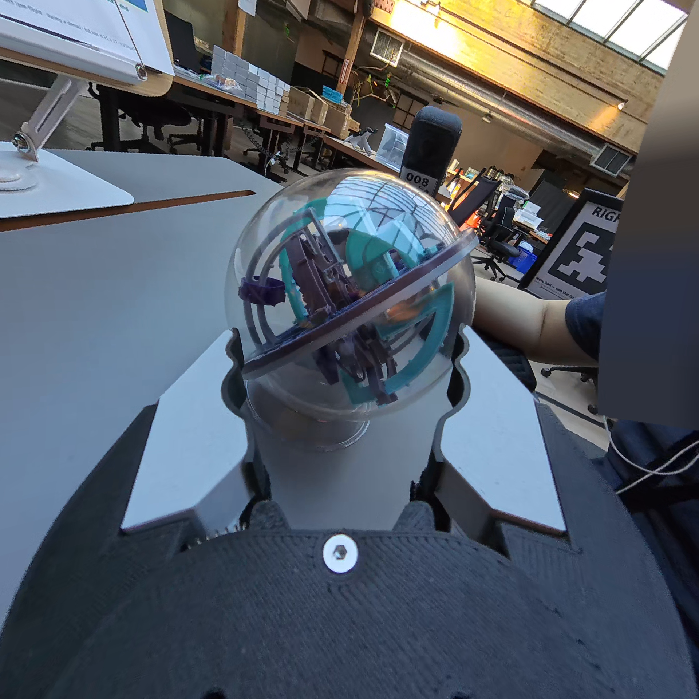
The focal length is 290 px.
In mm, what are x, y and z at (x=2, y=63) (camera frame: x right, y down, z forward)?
(-3619, -2978, 3058)

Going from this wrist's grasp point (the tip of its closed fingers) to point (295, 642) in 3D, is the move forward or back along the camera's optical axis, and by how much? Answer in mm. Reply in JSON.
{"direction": "back", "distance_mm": 112}

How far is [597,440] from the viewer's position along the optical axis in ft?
6.193

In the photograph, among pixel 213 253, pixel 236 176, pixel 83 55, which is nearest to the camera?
pixel 83 55

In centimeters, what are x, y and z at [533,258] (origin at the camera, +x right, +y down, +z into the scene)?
(281.5, -138.7, 447.7)

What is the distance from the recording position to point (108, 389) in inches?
7.36

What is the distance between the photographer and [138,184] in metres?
0.426

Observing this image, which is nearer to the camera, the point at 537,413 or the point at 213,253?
the point at 537,413

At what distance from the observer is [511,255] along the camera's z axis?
4010 mm

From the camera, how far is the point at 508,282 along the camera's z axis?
4211mm

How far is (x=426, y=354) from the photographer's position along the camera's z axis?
14.1cm

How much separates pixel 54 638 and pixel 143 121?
10.436 feet

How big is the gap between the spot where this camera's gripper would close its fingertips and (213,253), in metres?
0.288

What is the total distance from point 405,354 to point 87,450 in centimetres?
17.6

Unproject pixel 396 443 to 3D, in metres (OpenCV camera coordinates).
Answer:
(0.039, 0.079, 0.246)

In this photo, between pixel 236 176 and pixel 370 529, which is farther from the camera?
pixel 236 176

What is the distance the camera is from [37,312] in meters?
0.208

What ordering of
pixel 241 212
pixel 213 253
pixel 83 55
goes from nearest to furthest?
pixel 83 55, pixel 213 253, pixel 241 212

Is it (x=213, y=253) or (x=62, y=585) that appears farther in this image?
(x=213, y=253)

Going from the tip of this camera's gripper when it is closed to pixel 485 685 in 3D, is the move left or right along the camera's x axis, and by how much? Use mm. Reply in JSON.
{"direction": "right", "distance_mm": 18}

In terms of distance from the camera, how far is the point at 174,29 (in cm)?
272.2

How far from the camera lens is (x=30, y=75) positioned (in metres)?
3.134

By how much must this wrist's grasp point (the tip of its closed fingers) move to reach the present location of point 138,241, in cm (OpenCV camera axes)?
(-23.0, -10.4, 16.8)

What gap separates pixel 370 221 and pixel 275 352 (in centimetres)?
7.5

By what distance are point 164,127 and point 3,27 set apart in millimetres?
4552

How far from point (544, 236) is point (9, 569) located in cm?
554.1

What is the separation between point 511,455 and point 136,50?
1.493 feet
